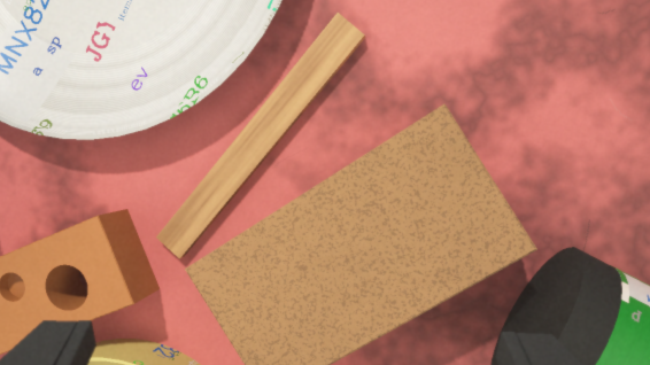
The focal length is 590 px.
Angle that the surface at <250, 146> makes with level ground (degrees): 0 deg
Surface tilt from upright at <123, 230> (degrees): 0 deg
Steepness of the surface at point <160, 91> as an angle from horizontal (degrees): 24 deg
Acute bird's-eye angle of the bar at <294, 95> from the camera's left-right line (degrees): 49 deg
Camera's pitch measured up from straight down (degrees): 8 deg
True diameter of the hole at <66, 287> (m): 0.022 metres
